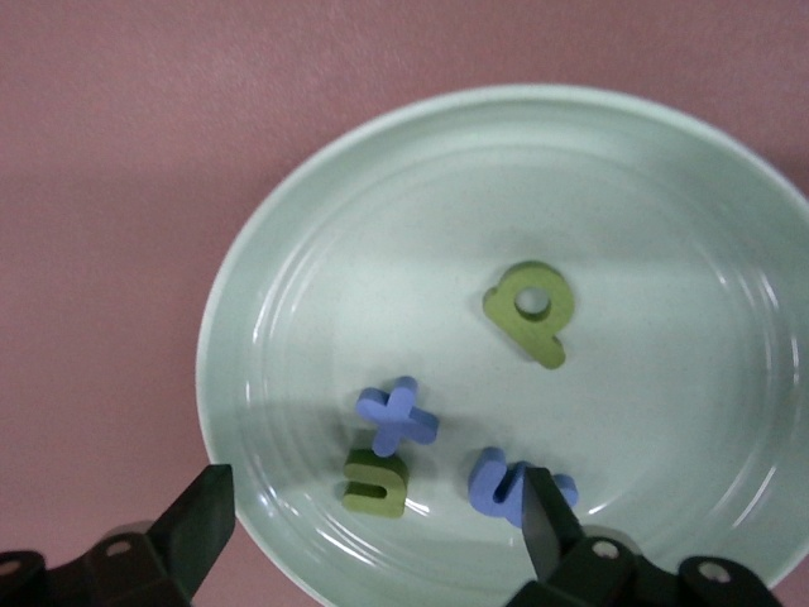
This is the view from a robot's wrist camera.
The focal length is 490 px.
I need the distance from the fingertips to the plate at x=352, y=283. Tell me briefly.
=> The plate sits 7.1 cm from the gripper's fingertips.
